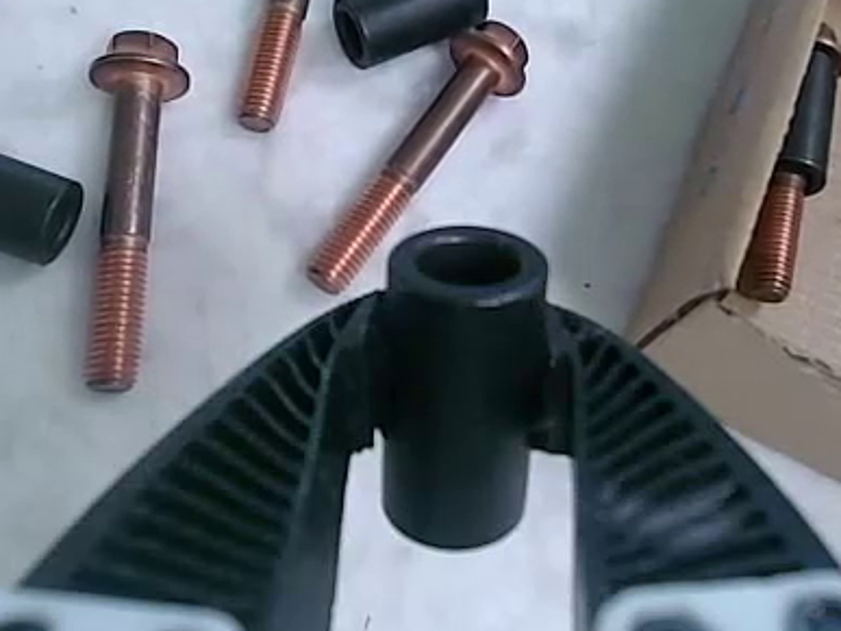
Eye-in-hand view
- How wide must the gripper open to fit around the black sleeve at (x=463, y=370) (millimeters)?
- Around 21 millimeters.
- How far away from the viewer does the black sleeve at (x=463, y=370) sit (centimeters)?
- Around 11.7 centimeters.
